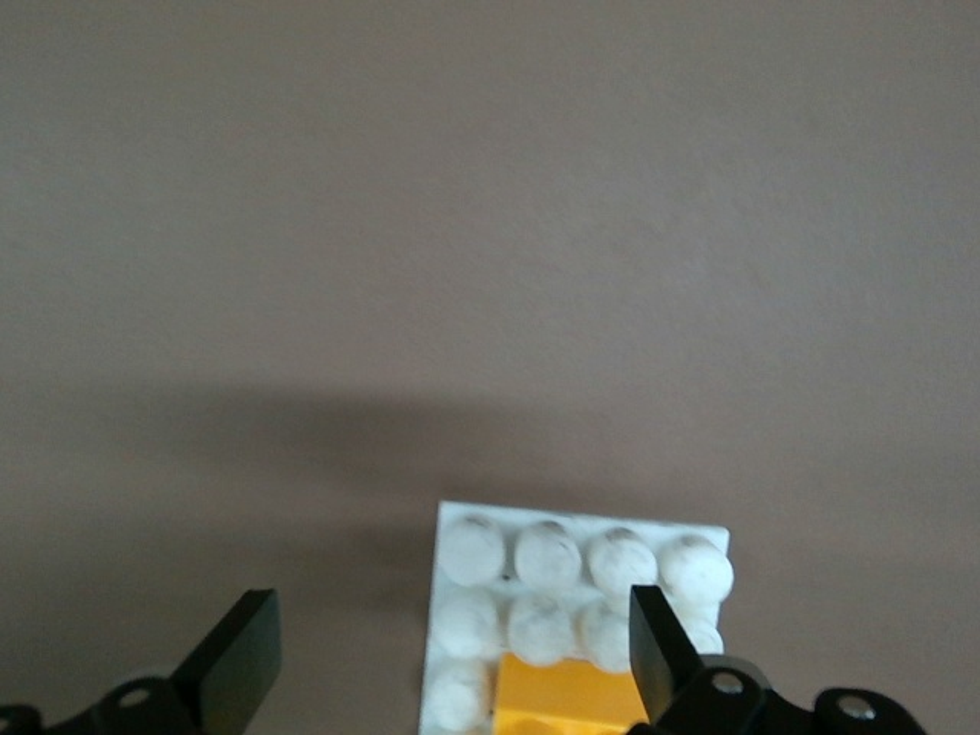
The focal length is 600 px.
> which direction should the robot hand go, and how much, to face the yellow block straight on
Measure in cm. No need to be exact. Reply in plain English.
4 cm to the right and 7 cm down in the end effector's frame.
> Would moving the gripper 3 cm in its pointing direction leave it still before the yellow block? Write 1 for yes and 0 for no.
1
